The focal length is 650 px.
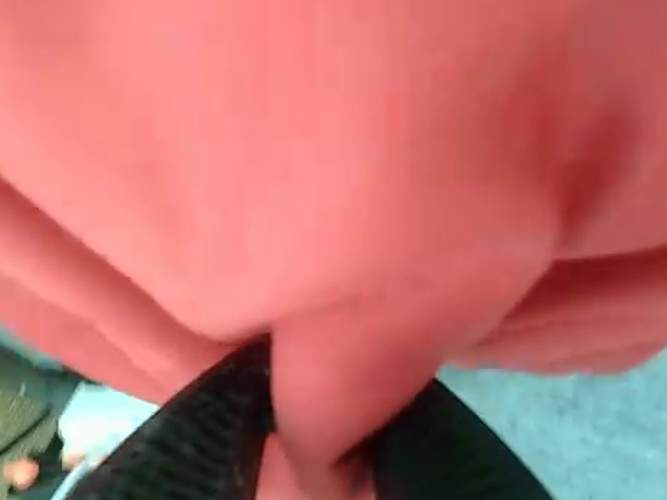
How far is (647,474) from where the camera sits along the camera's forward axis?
0.589ft

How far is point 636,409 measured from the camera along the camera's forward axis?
0.156 meters

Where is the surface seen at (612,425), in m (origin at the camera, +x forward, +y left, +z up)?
(0.165, -0.072, -0.045)

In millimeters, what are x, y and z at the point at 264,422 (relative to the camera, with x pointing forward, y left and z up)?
(114, 12, -30)

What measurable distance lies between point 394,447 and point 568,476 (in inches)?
4.63

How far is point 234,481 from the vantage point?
94 millimetres

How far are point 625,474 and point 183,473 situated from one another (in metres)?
0.142

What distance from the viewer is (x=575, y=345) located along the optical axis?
0.117 m

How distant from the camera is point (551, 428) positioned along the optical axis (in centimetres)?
17.5

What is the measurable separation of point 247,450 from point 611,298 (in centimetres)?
6.6

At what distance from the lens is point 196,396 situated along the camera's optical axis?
0.354ft

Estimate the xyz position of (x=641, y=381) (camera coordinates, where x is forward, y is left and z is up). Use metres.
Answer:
(0.147, -0.070, -0.030)

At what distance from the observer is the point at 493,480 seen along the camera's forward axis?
89 mm

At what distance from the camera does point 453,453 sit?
0.311 ft

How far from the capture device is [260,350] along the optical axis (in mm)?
123

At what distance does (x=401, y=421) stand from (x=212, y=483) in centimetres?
3.2
